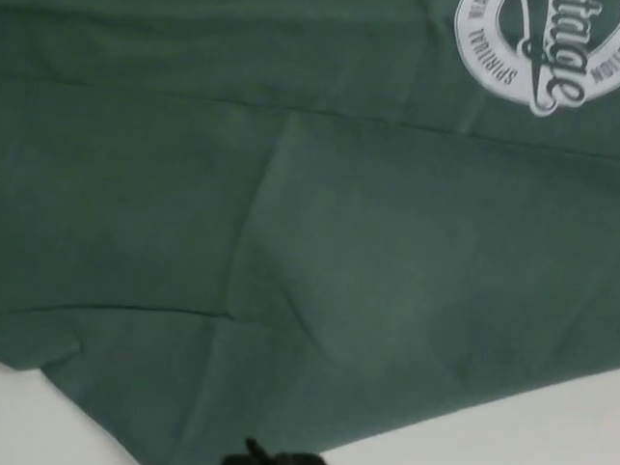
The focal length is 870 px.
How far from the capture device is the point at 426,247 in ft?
1.214

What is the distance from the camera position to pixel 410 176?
0.384 m

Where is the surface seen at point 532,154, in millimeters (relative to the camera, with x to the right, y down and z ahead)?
(91, -31, 370)

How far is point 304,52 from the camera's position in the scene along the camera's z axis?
1.375ft

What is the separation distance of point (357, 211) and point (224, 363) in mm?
88

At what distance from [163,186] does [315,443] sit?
14.5cm

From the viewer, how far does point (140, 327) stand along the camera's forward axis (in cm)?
39.9

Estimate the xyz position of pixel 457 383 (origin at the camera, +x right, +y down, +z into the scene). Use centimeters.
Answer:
(5.8, 5.9, 34.4)

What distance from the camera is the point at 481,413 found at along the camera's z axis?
338 mm

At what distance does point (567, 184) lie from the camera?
36.0 cm

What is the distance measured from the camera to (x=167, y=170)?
418mm

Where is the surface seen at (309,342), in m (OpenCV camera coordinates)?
(0.000, 0.047, 0.369)

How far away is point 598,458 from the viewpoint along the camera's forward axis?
320mm

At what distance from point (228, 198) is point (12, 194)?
4.82 inches

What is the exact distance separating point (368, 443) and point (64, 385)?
15.1 cm

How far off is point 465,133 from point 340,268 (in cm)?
7.9

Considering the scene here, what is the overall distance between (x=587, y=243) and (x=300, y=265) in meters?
0.117

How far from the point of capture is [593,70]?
0.375 m
